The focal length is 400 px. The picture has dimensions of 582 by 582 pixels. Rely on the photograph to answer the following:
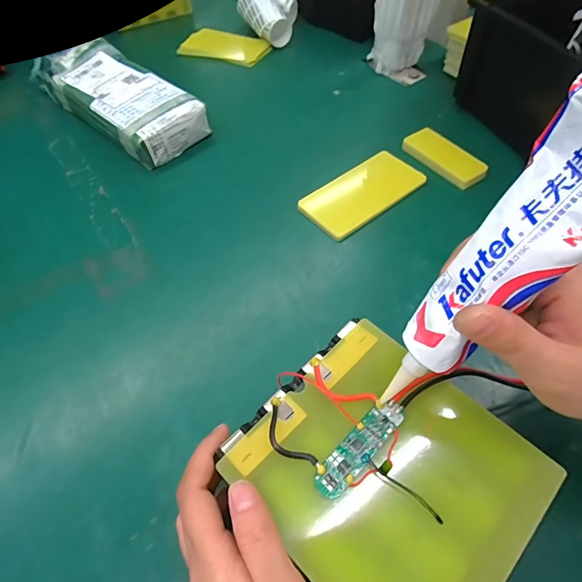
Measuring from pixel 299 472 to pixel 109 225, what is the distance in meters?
0.349

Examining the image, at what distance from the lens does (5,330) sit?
0.379 meters

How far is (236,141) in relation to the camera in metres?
0.517

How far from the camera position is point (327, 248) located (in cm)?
41.6

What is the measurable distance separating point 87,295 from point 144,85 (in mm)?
298

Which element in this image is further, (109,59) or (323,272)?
(109,59)

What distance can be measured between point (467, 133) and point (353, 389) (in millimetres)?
394

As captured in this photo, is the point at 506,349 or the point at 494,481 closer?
the point at 506,349

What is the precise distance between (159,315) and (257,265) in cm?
10.5

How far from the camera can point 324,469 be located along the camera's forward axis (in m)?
0.225

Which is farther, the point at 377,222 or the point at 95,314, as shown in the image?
the point at 377,222

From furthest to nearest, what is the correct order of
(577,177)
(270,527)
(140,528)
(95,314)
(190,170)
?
(190,170), (95,314), (140,528), (270,527), (577,177)

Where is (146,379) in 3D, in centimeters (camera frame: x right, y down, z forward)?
(-12.4, 7.6, 34.5)

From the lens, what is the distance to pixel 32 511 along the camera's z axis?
288 millimetres

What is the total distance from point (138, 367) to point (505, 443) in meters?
0.284

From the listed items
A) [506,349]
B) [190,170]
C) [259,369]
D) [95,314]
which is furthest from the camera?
[190,170]

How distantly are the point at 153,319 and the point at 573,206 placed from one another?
1.075 feet

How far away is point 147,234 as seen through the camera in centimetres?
43.4

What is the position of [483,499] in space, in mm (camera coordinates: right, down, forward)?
(103, 111, 216)

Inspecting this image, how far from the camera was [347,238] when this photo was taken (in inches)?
16.57

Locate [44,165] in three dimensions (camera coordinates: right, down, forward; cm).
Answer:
(-31.6, -16.1, 51.7)

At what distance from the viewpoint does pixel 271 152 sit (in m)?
0.504

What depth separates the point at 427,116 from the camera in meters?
0.529
